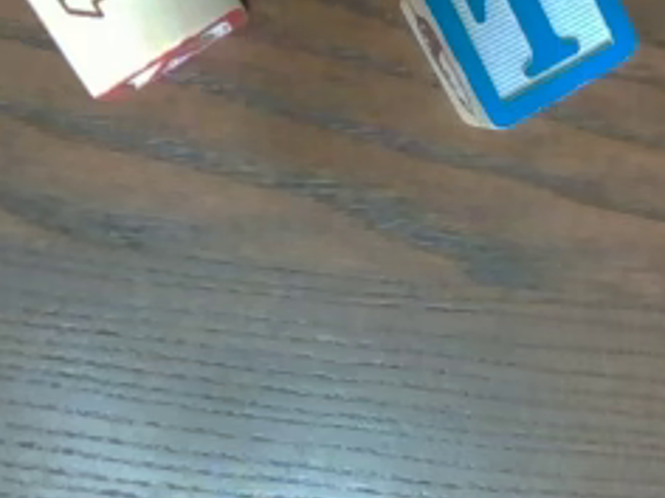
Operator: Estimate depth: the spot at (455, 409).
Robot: around 7.9 inches
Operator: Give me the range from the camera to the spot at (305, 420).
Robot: around 7.9 inches
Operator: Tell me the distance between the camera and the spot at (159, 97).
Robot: around 7.4 inches
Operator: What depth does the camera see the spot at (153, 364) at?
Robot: around 7.7 inches
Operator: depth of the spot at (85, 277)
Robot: around 7.6 inches
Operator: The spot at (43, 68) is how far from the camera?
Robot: around 7.3 inches
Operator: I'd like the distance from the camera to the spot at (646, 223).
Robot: around 7.7 inches
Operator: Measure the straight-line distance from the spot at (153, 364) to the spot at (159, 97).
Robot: around 2.2 inches
